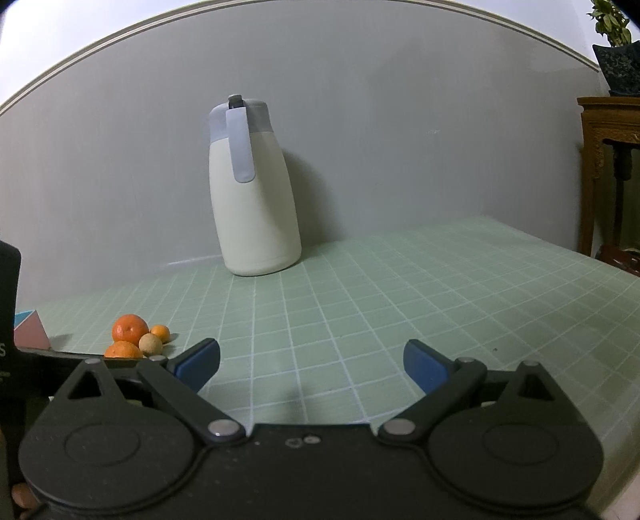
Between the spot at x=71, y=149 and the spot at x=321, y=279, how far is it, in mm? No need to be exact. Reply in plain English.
Straight-line distance, the spot at x=321, y=279 to the spot at x=71, y=149: 620 mm.
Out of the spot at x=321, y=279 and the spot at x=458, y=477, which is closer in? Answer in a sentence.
Of the spot at x=321, y=279 and the spot at x=458, y=477, the lower depth value goes to the spot at x=458, y=477.
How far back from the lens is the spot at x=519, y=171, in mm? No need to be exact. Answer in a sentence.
From where the picture was taken, the spot at x=519, y=171 is about 603 mm away.
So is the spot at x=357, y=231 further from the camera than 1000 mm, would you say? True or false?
False.
